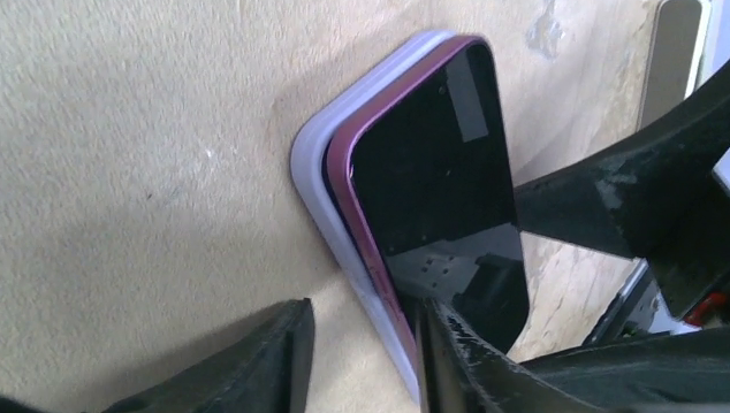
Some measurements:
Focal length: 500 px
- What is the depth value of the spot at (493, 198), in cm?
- about 17.7 centimeters
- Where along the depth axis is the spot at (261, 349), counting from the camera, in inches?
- about 4.0 inches
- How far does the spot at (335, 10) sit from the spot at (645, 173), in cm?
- about 14.1 centimeters
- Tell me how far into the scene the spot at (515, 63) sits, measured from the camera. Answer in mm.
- about 210 millimeters
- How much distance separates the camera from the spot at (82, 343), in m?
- about 0.109 meters
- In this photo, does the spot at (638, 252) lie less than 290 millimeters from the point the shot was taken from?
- yep
